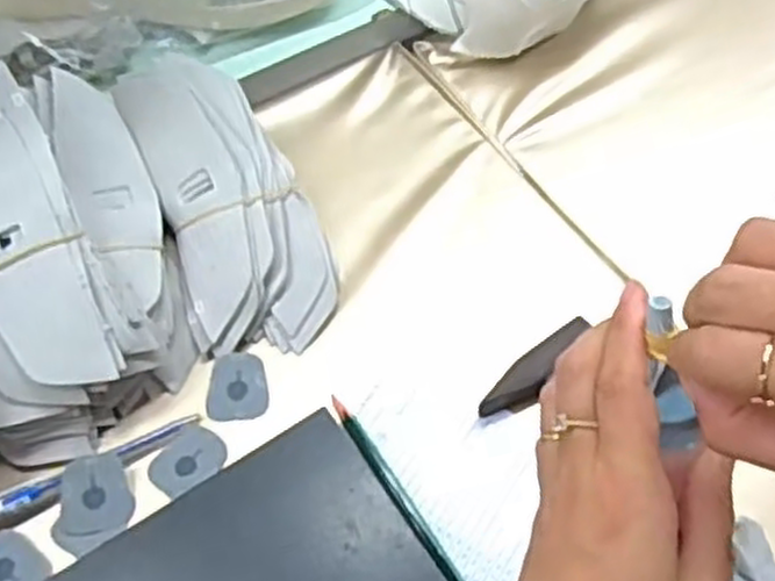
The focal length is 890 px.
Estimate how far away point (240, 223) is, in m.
0.53
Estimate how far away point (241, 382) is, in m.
0.50
